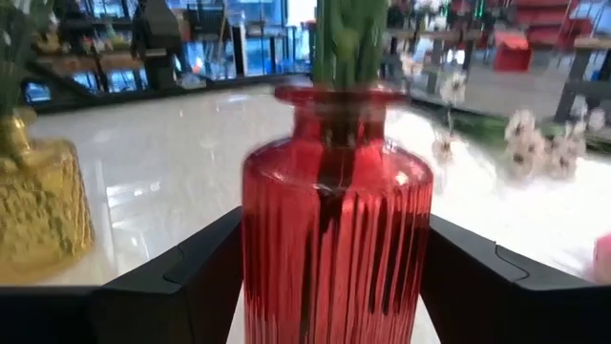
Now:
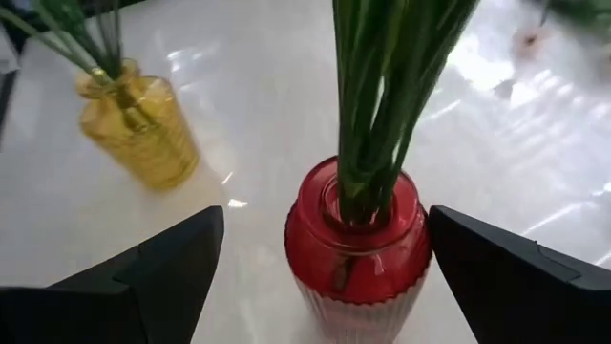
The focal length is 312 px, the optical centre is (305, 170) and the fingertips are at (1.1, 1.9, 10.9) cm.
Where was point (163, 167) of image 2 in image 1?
[34, 244]
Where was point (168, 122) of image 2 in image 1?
[55, 183]
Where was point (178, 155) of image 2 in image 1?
[59, 228]
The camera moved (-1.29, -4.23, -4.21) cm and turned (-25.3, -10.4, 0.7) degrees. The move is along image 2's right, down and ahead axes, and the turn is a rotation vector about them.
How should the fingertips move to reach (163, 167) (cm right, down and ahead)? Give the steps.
Match in image 1: (34, 244)
Lens distortion: small
Without the rotation = (34, 244) rotated by (25.3, 10.4, -0.7) degrees = (122, 106)
Parallax in y = 106 - 167 = -61 px
Pixels from centre = 106 - 170 = -64 px
Depth = (focal length * move down - pixels from centre * move ahead) / parallax = (312 * (-4.23) - (-64) * (-4.21)) / (-61) = (-1319.76 - 269.44) / (-61) = -1589.2 / (-61) = 26.1 cm
Right of the camera = (x - centre x) * depth / focal length = (163 - 305) * 26.1 / 312 = -11.9 cm
Down from the camera = (y - centre y) * depth / focal length = (167 - 170) * 26.1 / 312 = -0.3 cm
Offset = (right, down, depth) - fingertips = (-11.9, -0.3, 26.1) - (1.1, 1.9, 10.9) = (-13.0, -2.2, 15.2) cm
Would the fingertips close on that exact spot? no
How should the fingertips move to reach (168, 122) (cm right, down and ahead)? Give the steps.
Match in image 1: (55, 183)
Lens distortion: small
Without the rotation = (55, 183) rotated by (25.3, 10.4, -0.7) degrees = (122, 48)
Parallax in y = 48 - 122 = -74 px
Pixels from centre = 48 - 170 = -122 px
Depth = (focal length * move down - pixels from centre * move ahead) / parallax = (312 * (-4.23) - (-122) * (-4.21)) / (-74) = (-1319.76 - 513.62) / (-74) = -1833.38 / (-74) = 24.8 cm
Right of the camera = (x - centre x) * depth / focal length = (168 - 305) * 24.8 / 312 = -10.9 cm
Down from the camera = (y - centre y) * depth / focal length = (122 - 170) * 24.8 / 312 = -3.8 cm
Offset = (right, down, depth) - fingertips = (-10.9, -3.8, 24.8) - (1.1, 1.9, 10.9) = (-12.0, -5.7, 13.9) cm
Would the fingertips close on that exact spot? no
